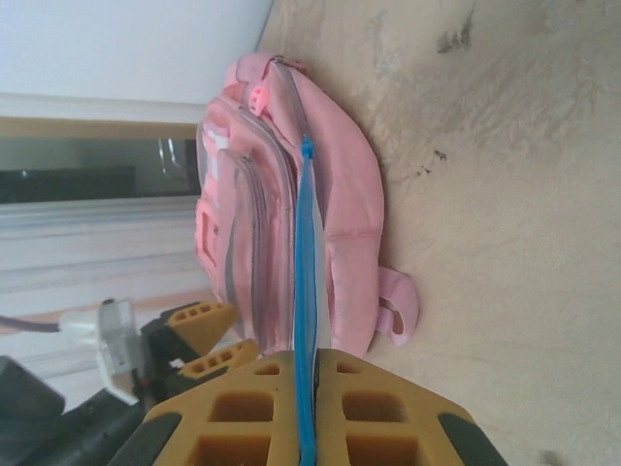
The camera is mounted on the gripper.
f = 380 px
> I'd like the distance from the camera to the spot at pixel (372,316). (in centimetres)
31.1 cm
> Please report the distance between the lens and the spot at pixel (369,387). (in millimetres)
72 mm
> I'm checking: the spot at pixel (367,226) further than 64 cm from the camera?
No
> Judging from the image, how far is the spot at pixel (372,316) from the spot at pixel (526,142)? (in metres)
0.170 m
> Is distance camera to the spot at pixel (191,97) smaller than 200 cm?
Yes
